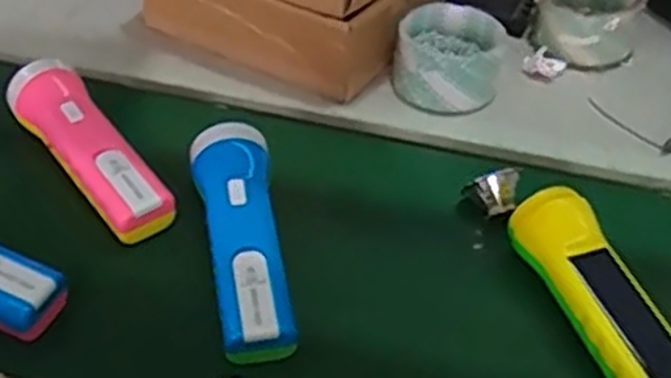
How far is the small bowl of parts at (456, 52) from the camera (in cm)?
68.8
